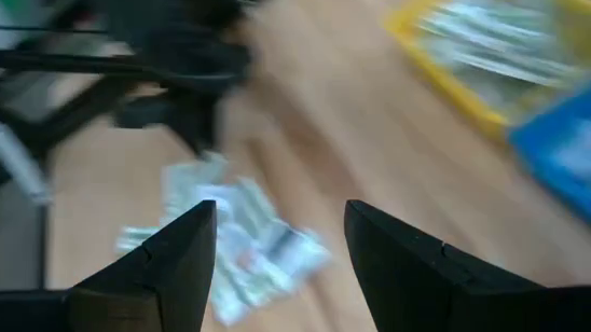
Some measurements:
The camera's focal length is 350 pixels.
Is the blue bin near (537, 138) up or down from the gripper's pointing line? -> Go down.
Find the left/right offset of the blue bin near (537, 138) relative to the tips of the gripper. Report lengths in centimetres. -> 19.5 cm to the right, approximately.
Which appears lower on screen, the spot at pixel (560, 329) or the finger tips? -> In the photo, the spot at pixel (560, 329) appears lower than the finger tips.
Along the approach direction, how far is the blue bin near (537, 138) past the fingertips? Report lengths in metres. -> That'd be 0.140 m.
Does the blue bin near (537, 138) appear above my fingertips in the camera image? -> Yes.
